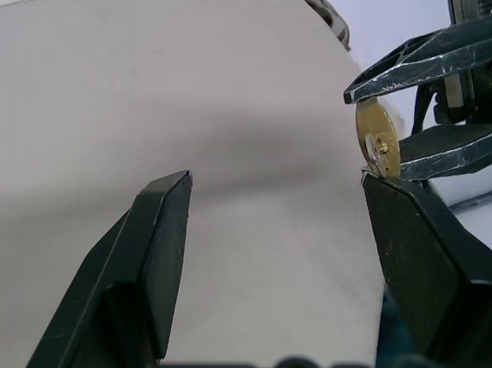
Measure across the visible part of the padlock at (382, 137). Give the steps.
True size ≈ 1.1 cm
Edges: (360, 145), (396, 133)
Size in pixels = √((396 − 360)² + (145 − 133)²) = 38 px
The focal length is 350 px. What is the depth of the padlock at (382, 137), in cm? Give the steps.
Depth = focal length × true size / size in pixels = 350 × 1.1 / 38 = 10.1 cm
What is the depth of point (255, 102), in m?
0.333
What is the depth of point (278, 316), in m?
0.238
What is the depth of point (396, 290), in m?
0.079
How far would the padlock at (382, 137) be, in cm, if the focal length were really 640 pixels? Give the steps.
Depth = focal length × true size / size in pixels = 640 × 1.1 / 38 = 18.5 cm
